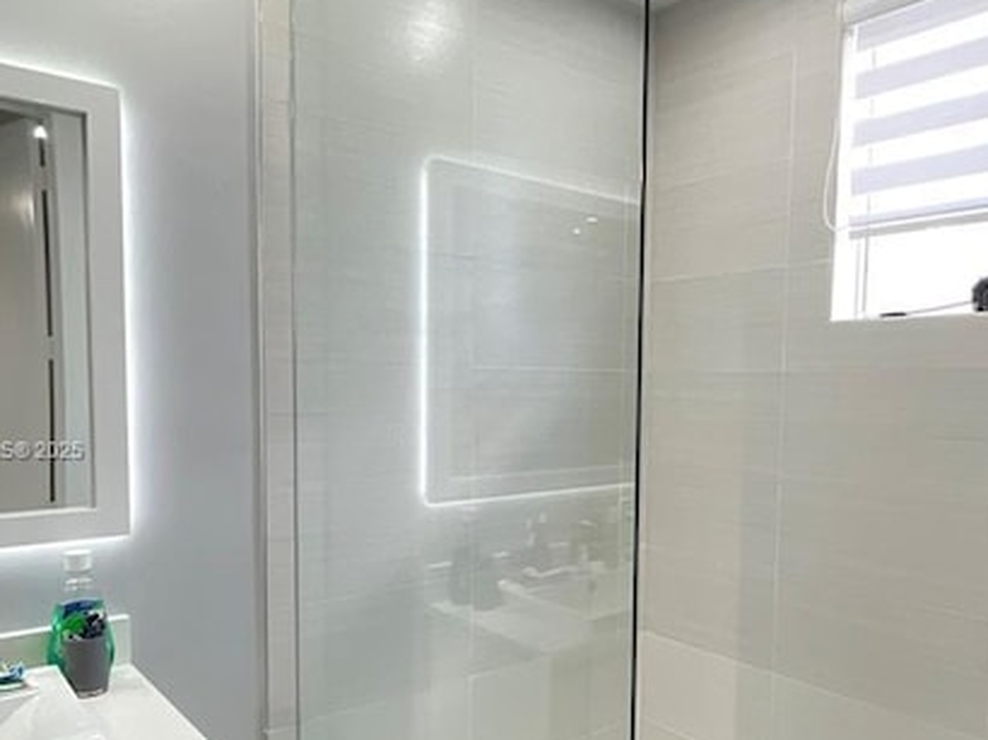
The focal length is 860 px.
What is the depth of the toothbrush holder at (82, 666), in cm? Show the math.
Edge pixels: (85, 636), (85, 698)
True span ≈ 11.8 cm
Span in the image = 698 − 636 = 62 px
Distance = focal length × true span ÷ span in the image = 860 × 11.8 ÷ 62 = 163.7 cm
